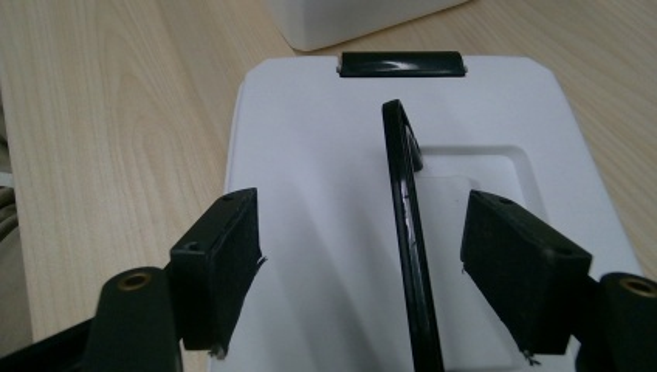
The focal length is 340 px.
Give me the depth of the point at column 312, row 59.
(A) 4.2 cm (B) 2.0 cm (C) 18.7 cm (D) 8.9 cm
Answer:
(C) 18.7 cm
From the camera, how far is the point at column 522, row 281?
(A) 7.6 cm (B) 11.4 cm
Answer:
(A) 7.6 cm
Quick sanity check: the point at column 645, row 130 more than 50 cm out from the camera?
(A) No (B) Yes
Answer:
(A) No
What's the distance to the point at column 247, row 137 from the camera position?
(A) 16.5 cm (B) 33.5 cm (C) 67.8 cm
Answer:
(A) 16.5 cm
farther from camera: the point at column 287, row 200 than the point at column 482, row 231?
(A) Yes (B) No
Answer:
(A) Yes
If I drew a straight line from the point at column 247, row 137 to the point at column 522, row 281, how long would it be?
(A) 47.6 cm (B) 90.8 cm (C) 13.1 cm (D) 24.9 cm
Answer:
(C) 13.1 cm
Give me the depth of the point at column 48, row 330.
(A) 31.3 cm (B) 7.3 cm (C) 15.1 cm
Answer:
(C) 15.1 cm
